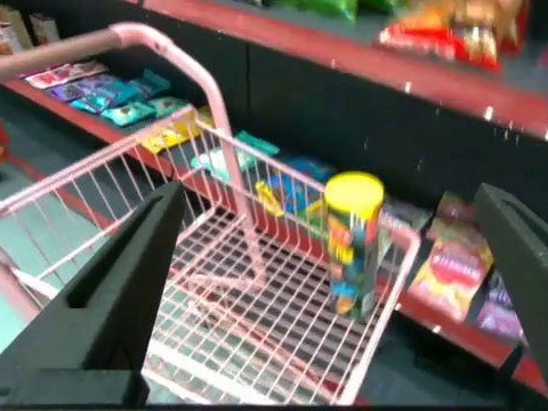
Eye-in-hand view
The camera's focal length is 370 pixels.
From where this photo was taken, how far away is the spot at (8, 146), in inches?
It's about 69.3 inches away.
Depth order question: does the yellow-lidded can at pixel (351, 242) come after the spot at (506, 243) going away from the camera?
Yes.
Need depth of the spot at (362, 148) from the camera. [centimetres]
94.4 centimetres.
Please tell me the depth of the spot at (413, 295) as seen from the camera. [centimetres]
I'd estimate 68.9 centimetres.
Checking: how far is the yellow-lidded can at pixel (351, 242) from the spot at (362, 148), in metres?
It comes to 0.550 metres.
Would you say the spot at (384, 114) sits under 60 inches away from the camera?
Yes.
